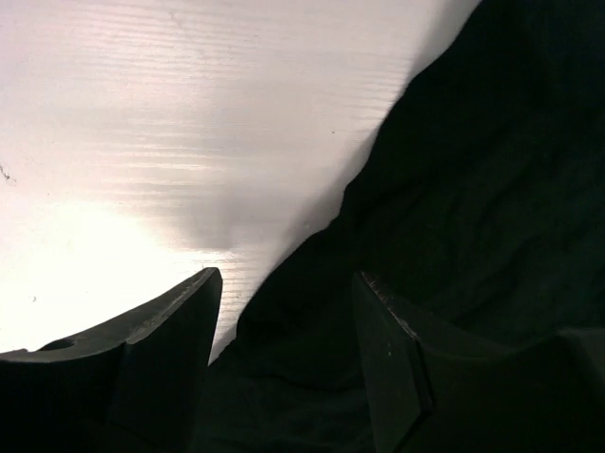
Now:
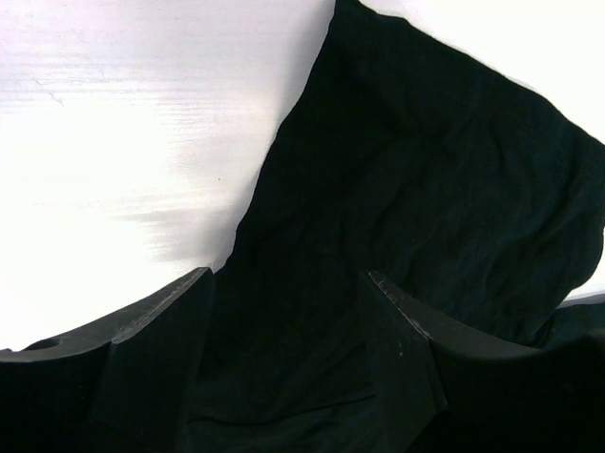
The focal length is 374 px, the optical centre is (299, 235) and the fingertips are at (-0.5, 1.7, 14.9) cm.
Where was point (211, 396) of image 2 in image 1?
[285, 356]
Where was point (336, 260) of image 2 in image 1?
[439, 238]
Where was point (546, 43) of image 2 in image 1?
out of view
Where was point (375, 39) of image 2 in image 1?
out of view
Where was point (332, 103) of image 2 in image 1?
[477, 62]
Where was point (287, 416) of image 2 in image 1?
[354, 386]
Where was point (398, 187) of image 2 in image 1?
[525, 167]
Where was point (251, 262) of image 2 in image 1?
[353, 229]
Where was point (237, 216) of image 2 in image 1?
[347, 175]
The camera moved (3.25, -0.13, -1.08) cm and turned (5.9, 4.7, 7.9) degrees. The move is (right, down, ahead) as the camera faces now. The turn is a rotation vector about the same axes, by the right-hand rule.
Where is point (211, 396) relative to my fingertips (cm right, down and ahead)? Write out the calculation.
Match in image 1: (285, 356)
Lens distortion: small
Without the rotation = (285, 356) rotated by (-5.9, -4.7, -7.9) degrees = (273, 404)
Parallax in x = 273 − 211 = 62 px
Pixels from centre = 273 − 299 = -26 px
Depth = (focal length × move right − pixels from centre × move ahead) / parallax = (374 × 3.25 − (-26) × (-1.08)) / 62 = (1215.5 − 28.08) / 62 = 1187.42 / 62 = 19.2 cm
Right of the camera ≈ -4.6 cm
Down from the camera ≈ 8.4 cm
Offset = (right, down, depth) − fingertips = (-4.6, 8.4, 19.2) − (-0.5, 1.7, 14.9) = (-4.1, 6.7, 4.3) cm
Between the fingers? no
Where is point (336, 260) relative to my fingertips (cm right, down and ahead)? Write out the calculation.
Match in image 1: (439, 238)
Lens distortion: small
Without the rotation = (439, 238) rotated by (-5.9, -4.7, -7.9) degrees = (407, 259)
Parallax in x = 407 − 336 = 71 px
Pixels from centre = 407 − 299 = 108 px
Depth = (focal length × move right − pixels from centre × move ahead) / parallax = (374 × 3.25 − 108 × (-1.08)) / 71 = (1215.5 − (-116.64)) / 71 = 1332.14 / 71 = 18.8 cm
Right of the camera = (x − centre x) × depth / focal length = (336 − 299) × 18.8 / 374 = 1.9 cm
Down from the camera = (y − centre y) × depth / focal length = (260 − 235) × 18.8 / 374 = 1.3 cm
Offset = (right, down, depth) − fingertips = (1.9, 1.3, 18.8) − (-0.5, 1.7, 14.9) = (2.4, -0.4, 3.9) cm
Between the fingers? no
